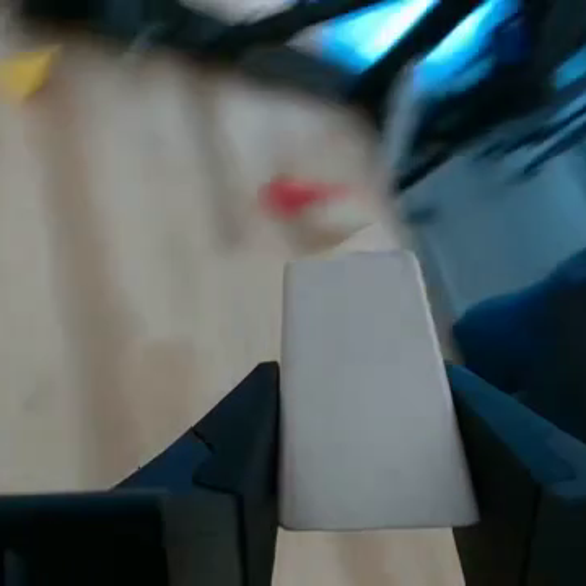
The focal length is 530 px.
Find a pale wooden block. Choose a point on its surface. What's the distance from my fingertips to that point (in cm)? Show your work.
Where the fingertips would meet: pixel (350, 390), depth: about 11.0 cm
Pale wooden block: pixel (373, 474), depth: about 8.0 cm
Forward = object depth - fingertip depth = 8.0 - 11.0 = -3.0 cm
Right of the fingertips: about 0.1 cm
Down from the fingertips: about 0.8 cm
Straight-line distance = sqrt(forward^2 + right^2 + down^2) = sqrt((-3.0)^2 + 0.1^2 + 0.8^2) = 3.1 cm
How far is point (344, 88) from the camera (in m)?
0.671
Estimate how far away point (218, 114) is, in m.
0.530
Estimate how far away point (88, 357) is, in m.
0.346
